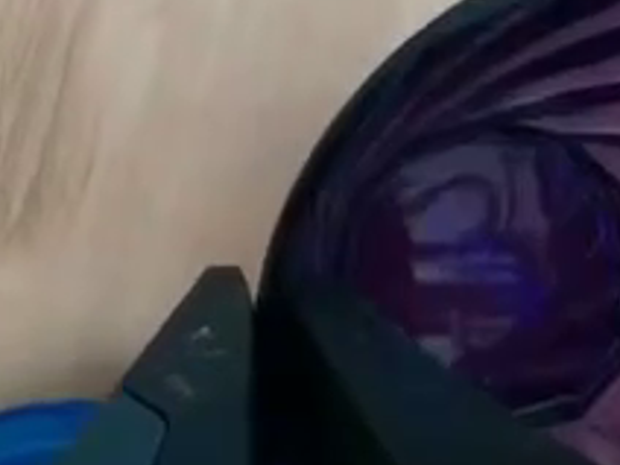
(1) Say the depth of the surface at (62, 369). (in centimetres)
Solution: 19.4
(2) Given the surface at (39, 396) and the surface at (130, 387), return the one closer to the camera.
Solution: surface at (130, 387)
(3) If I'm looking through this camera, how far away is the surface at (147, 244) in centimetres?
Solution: 19.2
